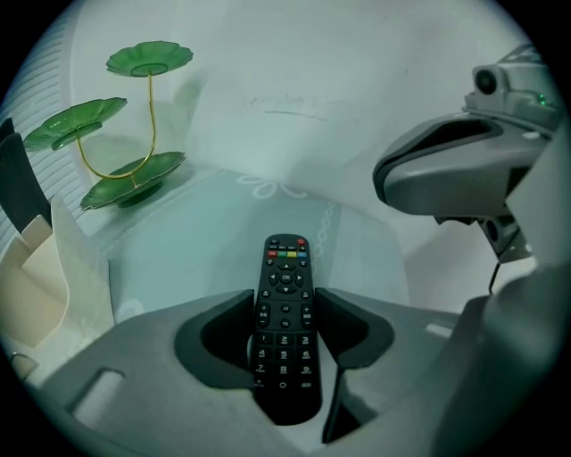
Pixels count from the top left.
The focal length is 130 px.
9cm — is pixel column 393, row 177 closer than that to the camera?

Yes

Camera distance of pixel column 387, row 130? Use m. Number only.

0.145

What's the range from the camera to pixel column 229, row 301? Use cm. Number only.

7.0

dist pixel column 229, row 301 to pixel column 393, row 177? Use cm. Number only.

10.7

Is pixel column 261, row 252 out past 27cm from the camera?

No

